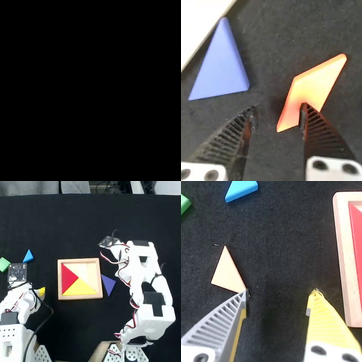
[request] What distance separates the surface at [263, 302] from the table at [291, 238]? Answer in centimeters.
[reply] I'd say 6 centimeters.
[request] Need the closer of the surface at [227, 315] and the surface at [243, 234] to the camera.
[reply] Going with the surface at [227, 315].
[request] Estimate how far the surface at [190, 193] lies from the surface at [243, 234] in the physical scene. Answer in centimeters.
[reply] I'd say 7 centimeters.
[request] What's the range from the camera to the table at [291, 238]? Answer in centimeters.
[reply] 16 centimeters.
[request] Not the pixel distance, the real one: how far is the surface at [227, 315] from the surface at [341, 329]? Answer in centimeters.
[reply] My estimate is 6 centimeters.
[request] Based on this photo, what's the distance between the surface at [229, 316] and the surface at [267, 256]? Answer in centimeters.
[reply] roughly 7 centimeters
